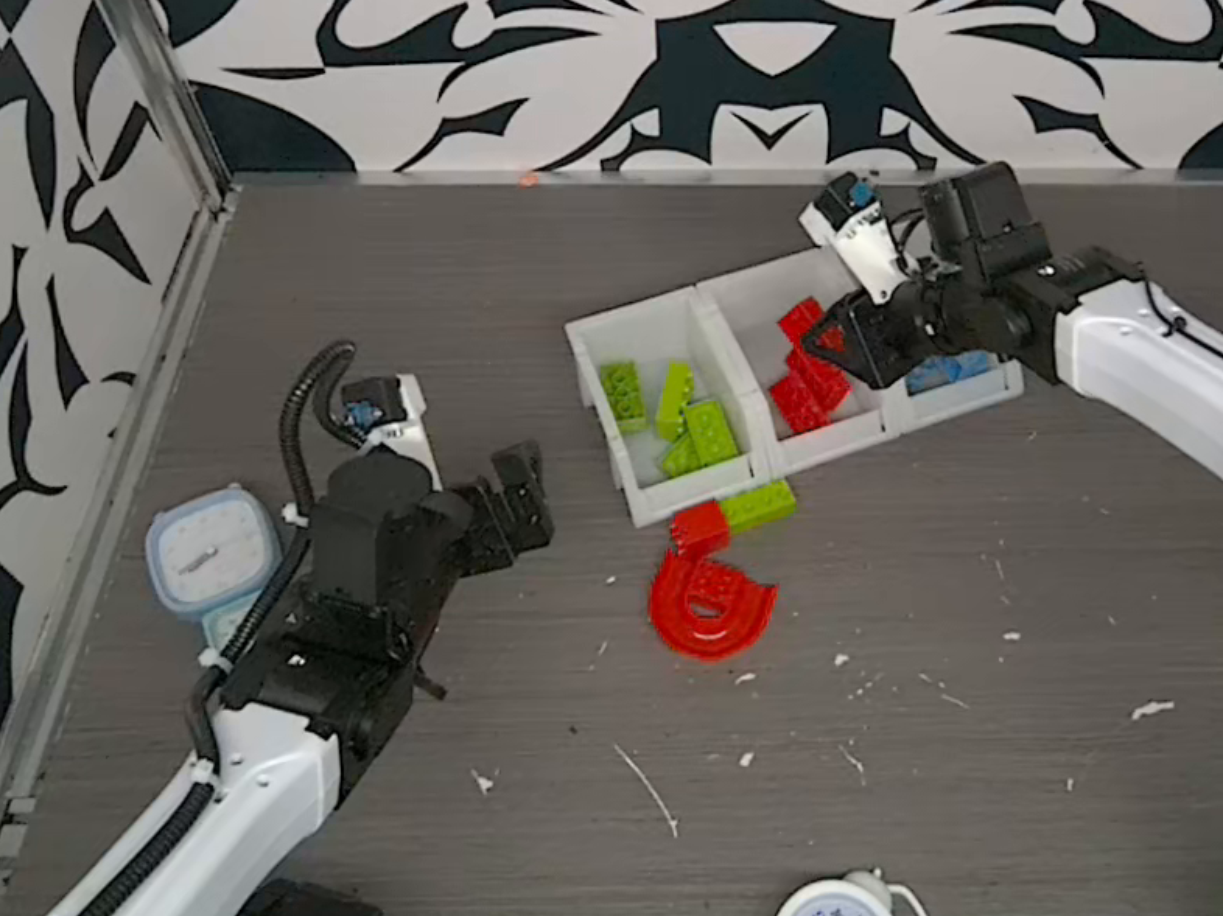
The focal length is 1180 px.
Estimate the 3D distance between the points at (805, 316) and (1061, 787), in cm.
39.2
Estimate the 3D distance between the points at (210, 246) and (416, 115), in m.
0.253
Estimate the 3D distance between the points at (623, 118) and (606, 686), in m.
0.584
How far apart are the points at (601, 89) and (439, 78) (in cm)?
16.2
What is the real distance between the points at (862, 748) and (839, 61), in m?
0.647
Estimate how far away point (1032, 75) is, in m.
1.200
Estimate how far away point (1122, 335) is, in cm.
64.6
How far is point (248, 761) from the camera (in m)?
0.549
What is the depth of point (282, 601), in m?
0.643
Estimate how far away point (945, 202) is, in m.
0.773
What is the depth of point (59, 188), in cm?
101.0
